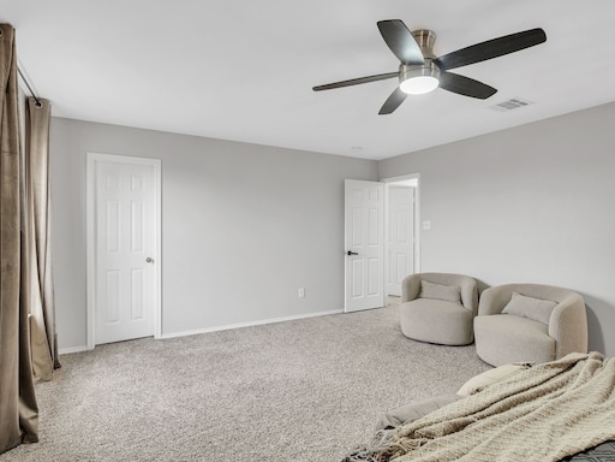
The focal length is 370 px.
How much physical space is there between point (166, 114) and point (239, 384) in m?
2.70

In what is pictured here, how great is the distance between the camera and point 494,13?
1973 mm

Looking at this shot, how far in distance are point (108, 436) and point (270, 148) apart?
3.77 m

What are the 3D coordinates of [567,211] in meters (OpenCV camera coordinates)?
(2.64, -0.20, 3.66)

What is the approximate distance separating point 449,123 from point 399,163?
1763 mm

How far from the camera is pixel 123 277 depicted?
14.2 ft

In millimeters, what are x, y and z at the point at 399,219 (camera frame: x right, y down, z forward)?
(1780, -223, 7072)

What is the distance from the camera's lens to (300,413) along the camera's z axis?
2629mm

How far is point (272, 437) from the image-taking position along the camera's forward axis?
2.33m

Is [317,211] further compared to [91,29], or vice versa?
[317,211]

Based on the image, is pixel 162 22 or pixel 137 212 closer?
pixel 162 22

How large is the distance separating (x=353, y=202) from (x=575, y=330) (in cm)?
333

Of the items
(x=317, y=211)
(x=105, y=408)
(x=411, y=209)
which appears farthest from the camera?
(x=411, y=209)

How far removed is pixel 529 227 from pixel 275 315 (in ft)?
11.0

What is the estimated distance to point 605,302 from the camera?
335 centimetres

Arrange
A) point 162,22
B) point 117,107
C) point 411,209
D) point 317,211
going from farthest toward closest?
point 411,209 → point 317,211 → point 117,107 → point 162,22

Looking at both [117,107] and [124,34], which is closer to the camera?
[124,34]

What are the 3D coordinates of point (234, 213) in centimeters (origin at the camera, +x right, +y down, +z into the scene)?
(-95, -23, 488)

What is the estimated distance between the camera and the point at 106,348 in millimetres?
4114

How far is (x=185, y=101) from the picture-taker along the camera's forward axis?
134 inches

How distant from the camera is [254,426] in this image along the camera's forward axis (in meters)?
2.47

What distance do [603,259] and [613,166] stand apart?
2.83 feet

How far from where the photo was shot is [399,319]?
5.30 metres
